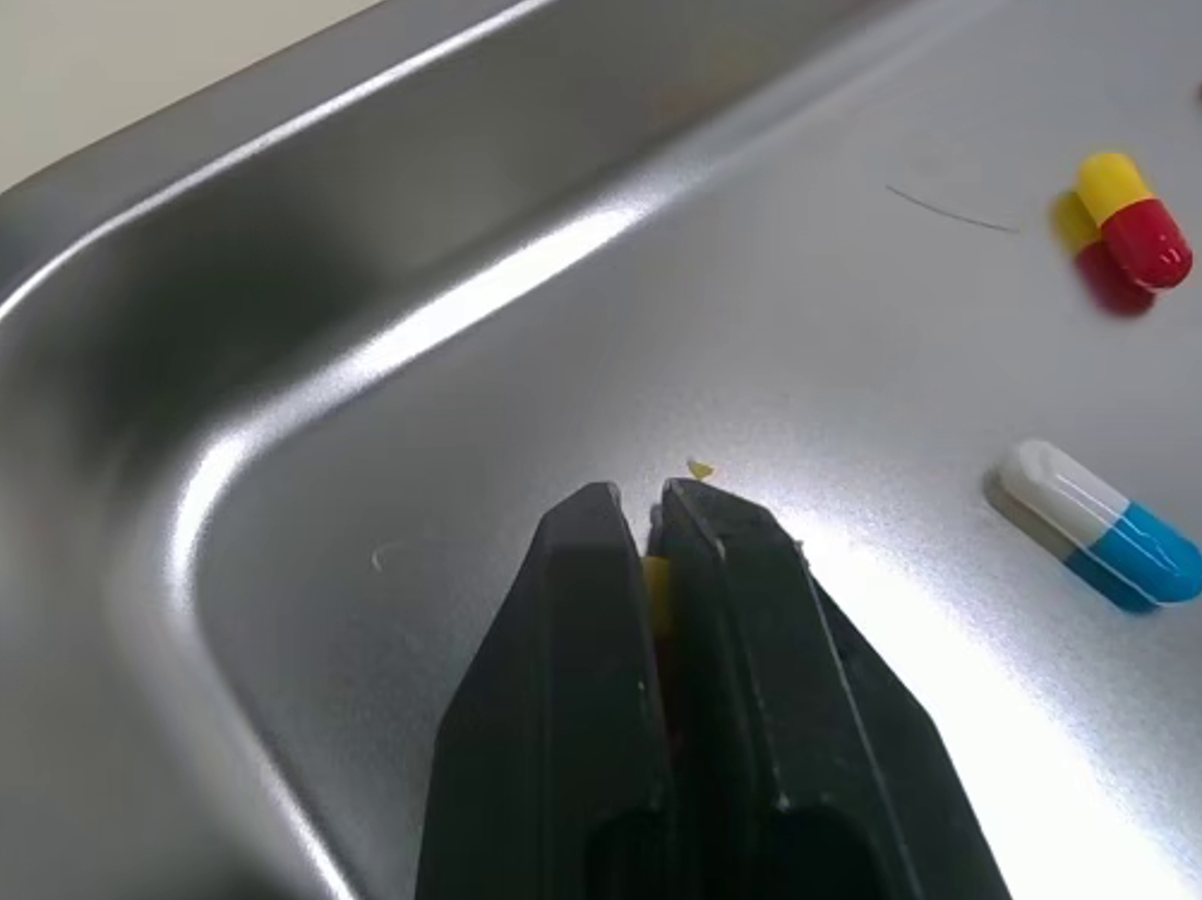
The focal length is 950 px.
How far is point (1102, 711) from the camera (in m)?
0.098
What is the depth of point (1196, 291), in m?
0.123
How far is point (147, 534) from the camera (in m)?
0.098
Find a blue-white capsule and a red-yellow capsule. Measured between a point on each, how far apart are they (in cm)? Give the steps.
Blue-white capsule: pixel (1112, 529), depth ~ 10.2 cm
Red-yellow capsule: pixel (1143, 236), depth ~ 12.0 cm
Difference in the image plane ~ 3.8 cm
Depth difference = 12.0 - 10.2 = 1.8 cm
Total distance = sqrt(difference in the image plane**2 + depth difference**2) = sqrt(3.8**2 + 1.8**2) = 4.2 cm
